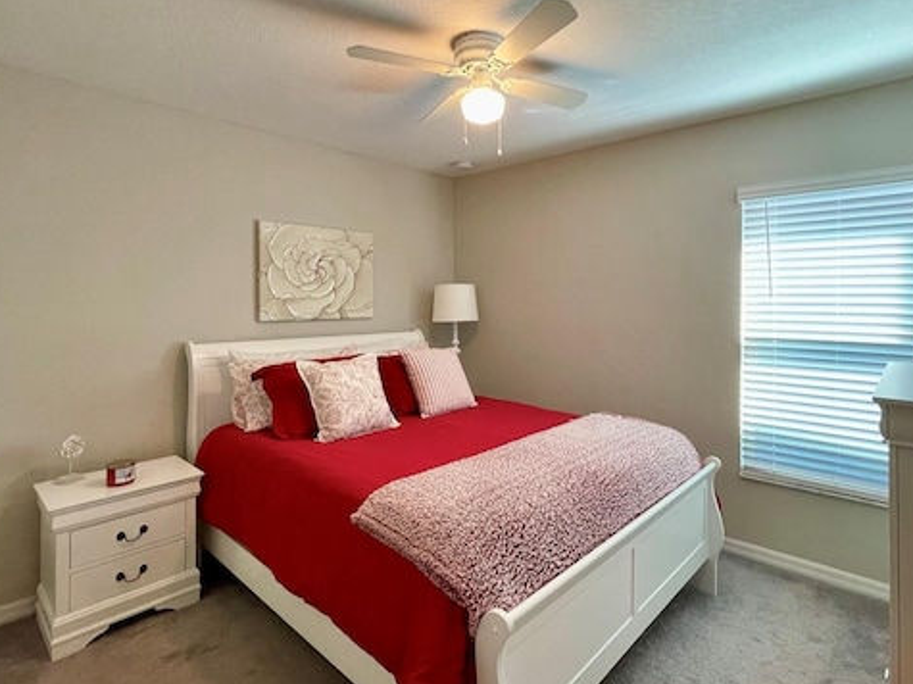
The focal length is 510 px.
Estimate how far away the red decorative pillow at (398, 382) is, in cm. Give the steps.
Endpoints: (386, 354), (407, 417)
Physical span ~ 40.3 cm
Span in pixels = sqrt((407 - 386)**2 + (417 - 354)**2) = 66 px
Distance from the camera = focal length * physical span / span in pixels = 510 * 40.3 / 66 = 311.4 cm
